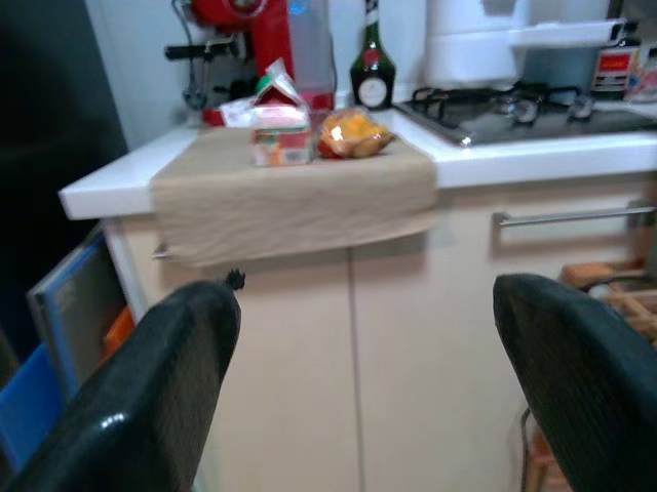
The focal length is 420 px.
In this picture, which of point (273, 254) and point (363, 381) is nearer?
point (273, 254)

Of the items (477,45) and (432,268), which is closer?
(432,268)

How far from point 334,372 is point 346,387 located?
0.038 meters

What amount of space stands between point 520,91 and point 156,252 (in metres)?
0.693

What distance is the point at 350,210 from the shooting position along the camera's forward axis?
48.3 centimetres

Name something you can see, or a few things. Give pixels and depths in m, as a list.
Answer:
- counter [534,154]: 0.491 m
- carton [279,128]: 0.471 m
- dark bottle [372,72]: 0.847 m
- red-labelled can [616,70]: 0.793 m

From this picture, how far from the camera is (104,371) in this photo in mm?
62

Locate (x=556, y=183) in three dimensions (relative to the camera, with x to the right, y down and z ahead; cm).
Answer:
(27.7, -7.6, 51.3)

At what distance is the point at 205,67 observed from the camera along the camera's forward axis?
2.665ft

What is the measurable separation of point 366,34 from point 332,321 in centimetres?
59.7

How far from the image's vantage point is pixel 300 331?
592 mm

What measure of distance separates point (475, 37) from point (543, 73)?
205mm

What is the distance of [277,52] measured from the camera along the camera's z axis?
745 millimetres

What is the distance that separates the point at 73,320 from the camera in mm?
472

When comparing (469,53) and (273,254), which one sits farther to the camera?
(469,53)

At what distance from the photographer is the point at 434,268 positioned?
559 mm

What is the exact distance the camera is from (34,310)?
1.418 feet

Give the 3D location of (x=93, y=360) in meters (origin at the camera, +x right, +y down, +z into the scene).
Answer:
(-0.296, 0.143, 0.515)
